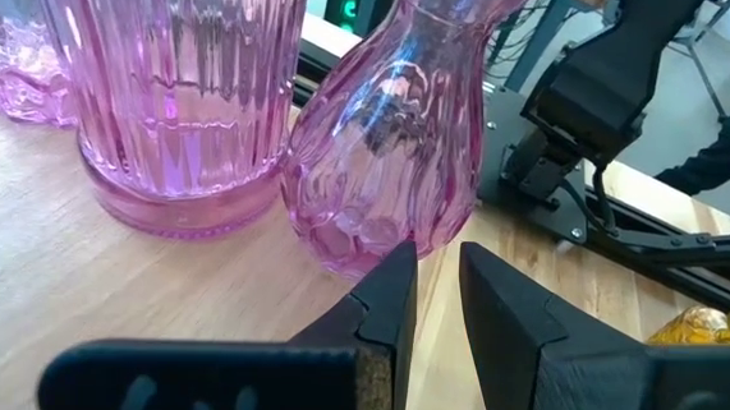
**sideways + vertical offset from gripper axis to the slim pink vase at column 28, row 72
Use cm. A rough figure will do.**
The sideways and vertical offset from the gripper's axis to the slim pink vase at column 28, row 72 is 13 cm to the left and 5 cm up.

**Do you know how far the fingertips are from the ribbed pink vase at column 384, row 152, in cm? A rough figure will do.**
The ribbed pink vase at column 384, row 152 lies roughly 3 cm from the fingertips.

**The slim pink vase at column 28, row 72 is how far from the camera, in cm? A rough figure will do.**
The estimated depth of the slim pink vase at column 28, row 72 from the camera is 13 cm.

